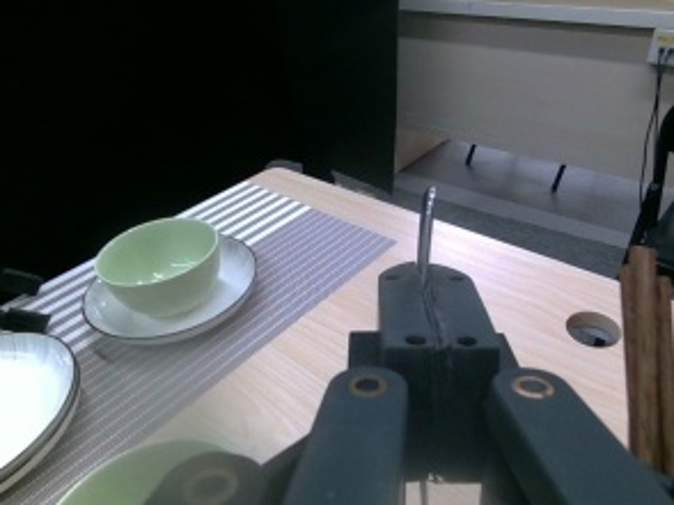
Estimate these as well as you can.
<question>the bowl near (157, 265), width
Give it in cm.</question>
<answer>Looks like 11.9 cm.</answer>
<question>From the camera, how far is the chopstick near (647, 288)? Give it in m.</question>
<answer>About 0.215 m from the camera.</answer>
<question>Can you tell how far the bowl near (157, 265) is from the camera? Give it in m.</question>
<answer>Maybe 0.555 m.</answer>
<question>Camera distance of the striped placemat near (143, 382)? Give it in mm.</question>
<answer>Looks like 460 mm.</answer>
